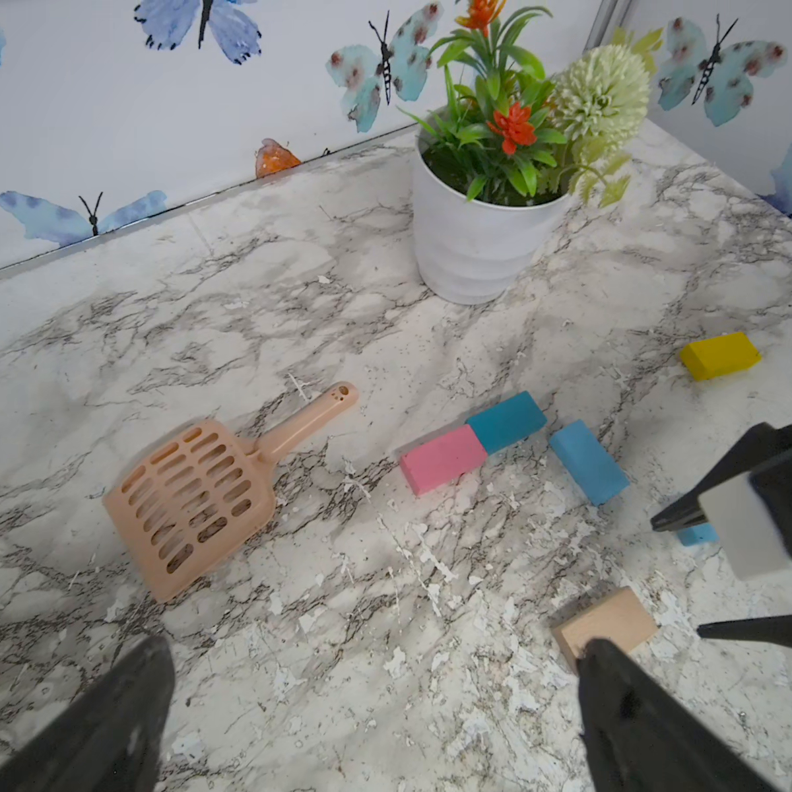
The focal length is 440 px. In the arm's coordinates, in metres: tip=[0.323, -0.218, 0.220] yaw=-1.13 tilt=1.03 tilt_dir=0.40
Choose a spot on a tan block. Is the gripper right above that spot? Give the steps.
Tan block: pixel (602, 620)
Spot straight below the gripper: (350, 683)
Offset right in the picture ≈ 0.163 m
Offset up in the picture ≈ 0.032 m
Picture right, in the arm's axes = (cos(yaw), sin(yaw)) = (cos(-1.13), sin(-1.13)) = (0.427, -0.904)
Picture up, in the arm's axes = (-sin(yaw), cos(yaw)) = (0.904, 0.427)
Move = offset right * picture right + offset up * picture up = 0.163 * (0.427, -0.904) + 0.032 * (0.904, 0.427) = (0.099, -0.134) m
Goal = tip + move = (0.323, -0.218) + (0.099, -0.134) = (0.422, -0.352) m
Length of the move = sqrt(0.099^2 + (-0.134)^2) = 0.167 m
Lined up (within 0.02 m)? 0.167 >= 0.02, so no
